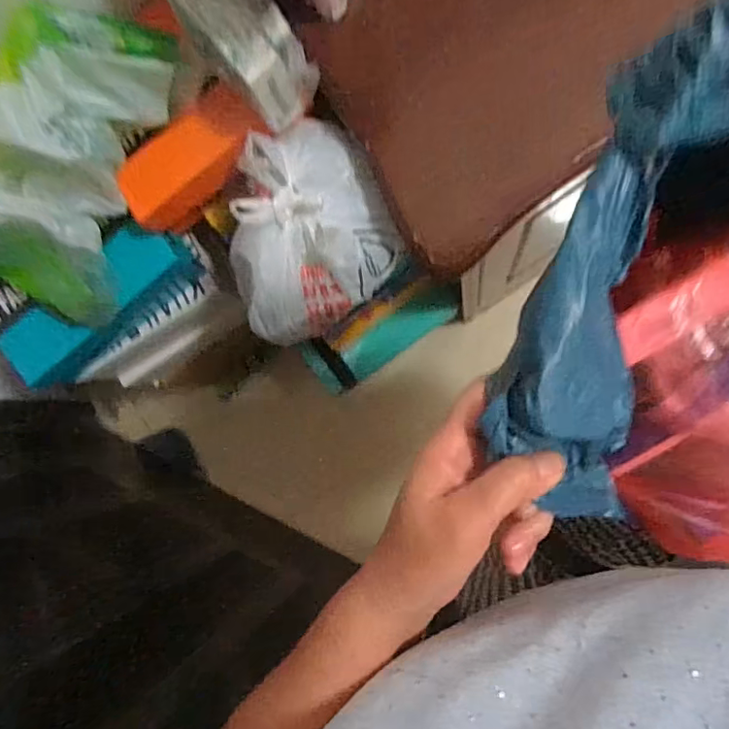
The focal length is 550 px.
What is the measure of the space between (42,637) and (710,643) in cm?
91.0

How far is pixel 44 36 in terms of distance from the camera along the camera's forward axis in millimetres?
600

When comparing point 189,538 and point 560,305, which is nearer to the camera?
point 560,305

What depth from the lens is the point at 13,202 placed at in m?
0.634

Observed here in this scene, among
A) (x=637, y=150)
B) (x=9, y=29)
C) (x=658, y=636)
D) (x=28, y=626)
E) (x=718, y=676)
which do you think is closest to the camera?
(x=718, y=676)

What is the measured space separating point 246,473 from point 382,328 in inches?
22.18

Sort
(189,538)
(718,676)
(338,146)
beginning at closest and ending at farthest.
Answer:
(718,676), (338,146), (189,538)

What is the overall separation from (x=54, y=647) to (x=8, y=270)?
547 mm

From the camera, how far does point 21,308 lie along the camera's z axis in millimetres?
819

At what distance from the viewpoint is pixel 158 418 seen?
145.6cm

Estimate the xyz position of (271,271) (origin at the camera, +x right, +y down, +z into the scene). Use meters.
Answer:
(-0.107, -0.103, 0.691)

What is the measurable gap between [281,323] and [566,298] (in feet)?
1.721

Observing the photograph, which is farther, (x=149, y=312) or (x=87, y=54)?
(x=149, y=312)

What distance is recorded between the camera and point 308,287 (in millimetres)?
704

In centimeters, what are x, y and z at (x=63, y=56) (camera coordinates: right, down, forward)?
(-28.8, -28.8, 60.9)

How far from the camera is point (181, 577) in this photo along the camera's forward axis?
3.307 ft

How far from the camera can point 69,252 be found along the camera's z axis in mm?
702

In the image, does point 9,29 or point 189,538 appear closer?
point 9,29

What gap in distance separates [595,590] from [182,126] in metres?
0.675

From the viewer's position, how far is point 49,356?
2.780ft

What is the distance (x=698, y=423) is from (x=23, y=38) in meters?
0.680

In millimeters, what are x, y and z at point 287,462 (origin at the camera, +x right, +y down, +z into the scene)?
(-190, 260, 1398)

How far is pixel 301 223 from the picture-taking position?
68.9 cm
